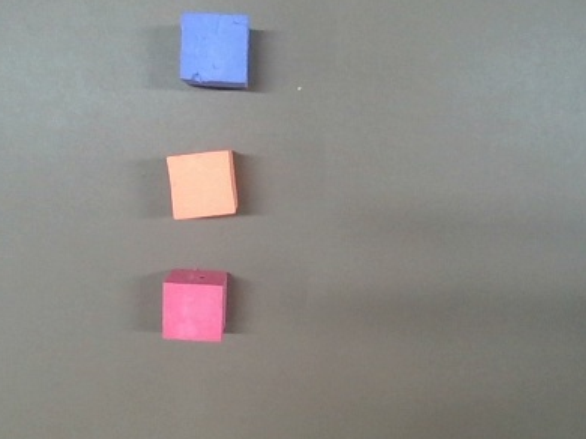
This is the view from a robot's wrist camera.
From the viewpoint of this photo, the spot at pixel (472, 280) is 65 centimetres away.
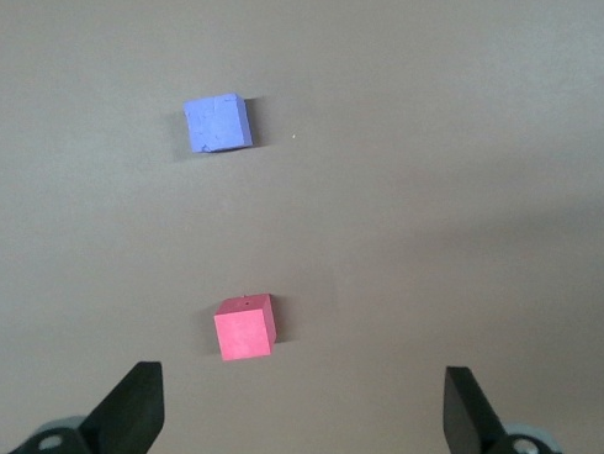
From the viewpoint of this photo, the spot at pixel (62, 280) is 65 centimetres away.
